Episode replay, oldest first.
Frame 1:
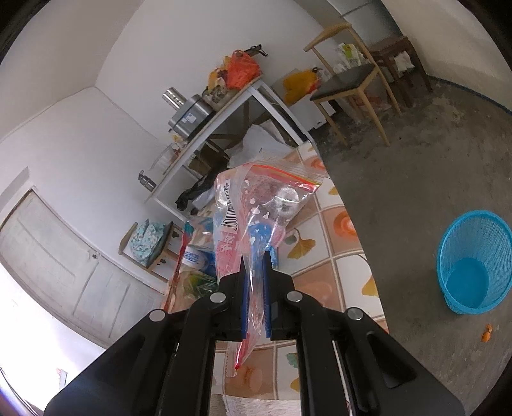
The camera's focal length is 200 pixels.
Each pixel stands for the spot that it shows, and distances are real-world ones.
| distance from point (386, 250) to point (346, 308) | 582 millimeters. |
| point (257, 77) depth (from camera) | 1051 millimeters. |
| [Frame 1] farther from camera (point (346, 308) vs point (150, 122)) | Point (150, 122). |
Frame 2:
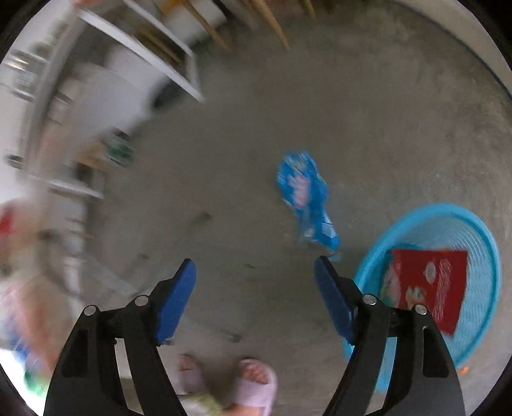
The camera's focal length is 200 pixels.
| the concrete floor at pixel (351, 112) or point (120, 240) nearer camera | The concrete floor at pixel (351, 112). |
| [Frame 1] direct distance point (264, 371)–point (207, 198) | 1436 millimeters. |
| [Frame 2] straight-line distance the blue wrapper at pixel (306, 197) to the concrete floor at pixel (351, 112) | 265 millimeters. |
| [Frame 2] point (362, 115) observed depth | 404 millimeters. |
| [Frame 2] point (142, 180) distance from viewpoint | 844 millimeters. |
